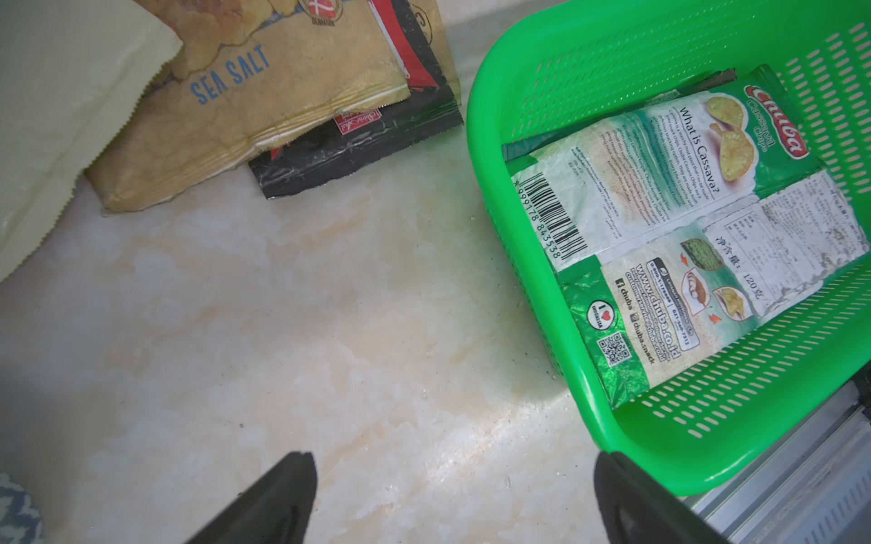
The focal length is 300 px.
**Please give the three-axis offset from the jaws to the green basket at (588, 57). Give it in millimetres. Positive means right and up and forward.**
[87, 122, 164]

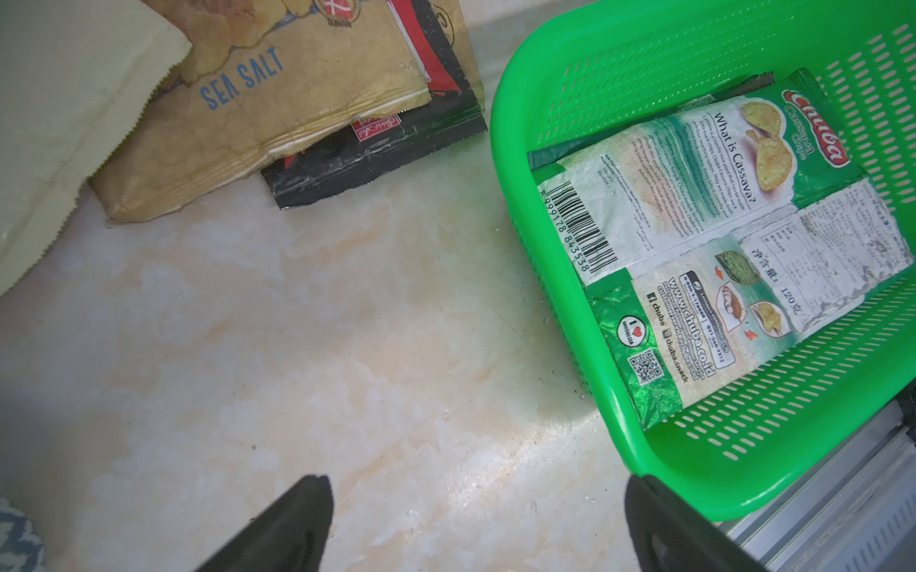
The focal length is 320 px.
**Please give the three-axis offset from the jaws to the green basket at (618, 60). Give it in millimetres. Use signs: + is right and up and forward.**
[87, 122, 164]

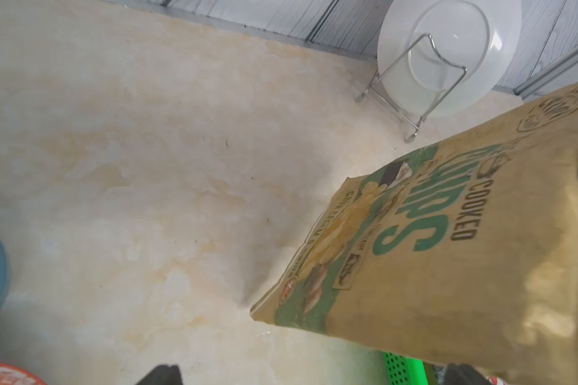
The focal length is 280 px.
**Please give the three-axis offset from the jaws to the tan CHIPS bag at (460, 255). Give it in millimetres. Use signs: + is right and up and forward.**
[69, 15, 41]

